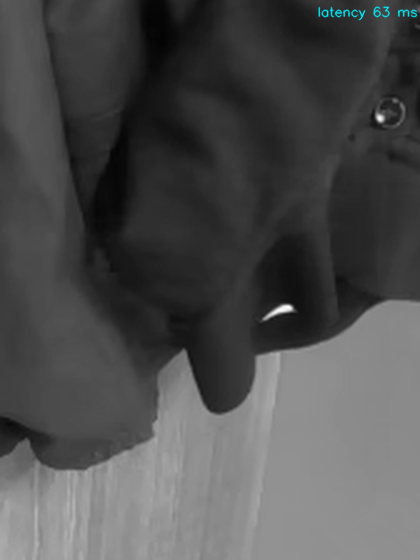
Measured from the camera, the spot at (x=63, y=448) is 31.2 centimeters away.
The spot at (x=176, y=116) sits 25.4 centimeters from the camera.
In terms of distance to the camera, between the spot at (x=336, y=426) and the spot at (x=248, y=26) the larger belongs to the spot at (x=336, y=426).
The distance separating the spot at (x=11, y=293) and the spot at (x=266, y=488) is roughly 40.9 centimeters.
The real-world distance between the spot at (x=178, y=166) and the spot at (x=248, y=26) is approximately 4.2 centimeters.
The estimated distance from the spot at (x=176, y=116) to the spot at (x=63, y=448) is 13.5 centimeters.
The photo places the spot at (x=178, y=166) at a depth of 26.0 centimeters.
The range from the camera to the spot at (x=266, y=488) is 62.6 centimeters.
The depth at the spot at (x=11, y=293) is 26.5 centimeters.
